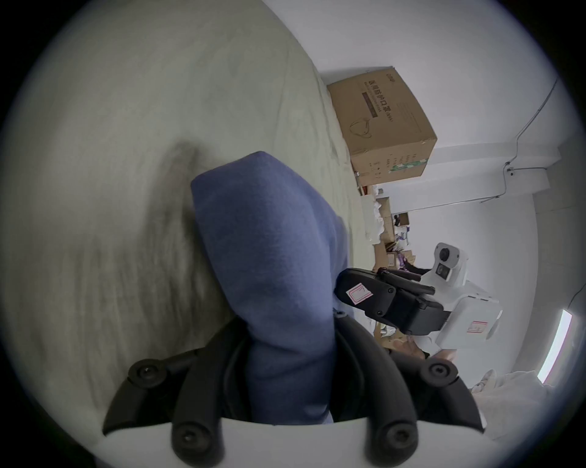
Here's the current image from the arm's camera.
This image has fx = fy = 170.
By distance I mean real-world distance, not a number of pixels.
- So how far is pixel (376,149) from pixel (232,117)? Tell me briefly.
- My estimate is 0.845 meters.
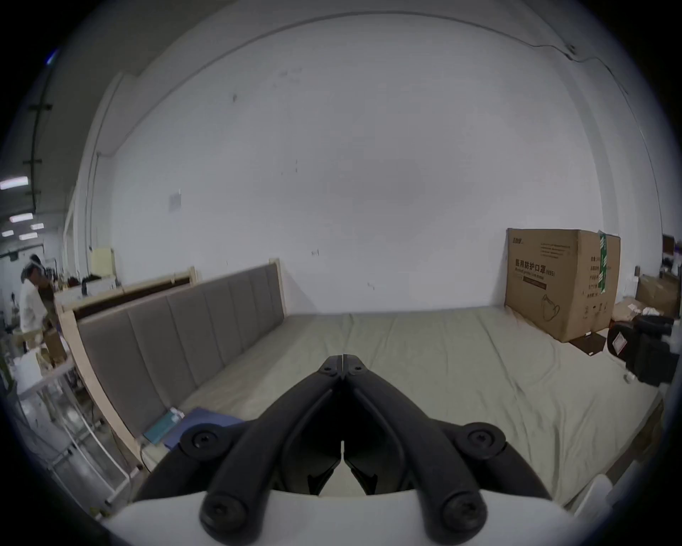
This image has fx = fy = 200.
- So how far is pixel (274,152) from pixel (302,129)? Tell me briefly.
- My estimate is 0.247 meters.
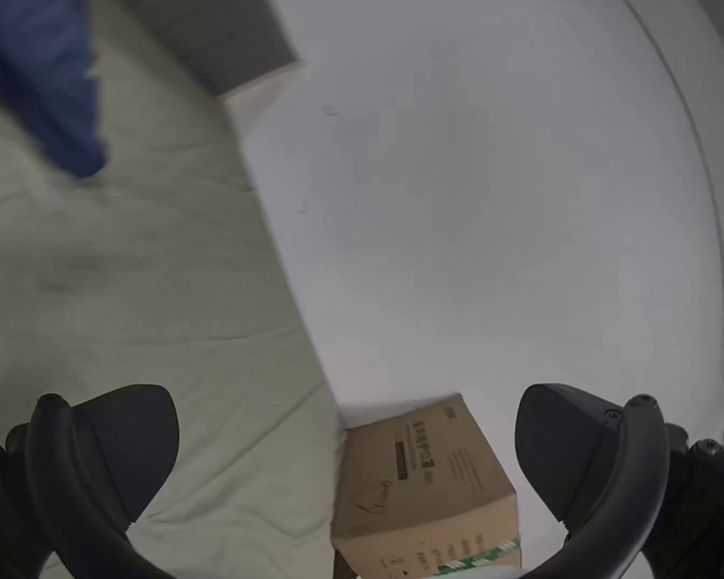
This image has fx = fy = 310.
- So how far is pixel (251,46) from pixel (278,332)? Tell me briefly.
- My estimate is 0.957 meters.
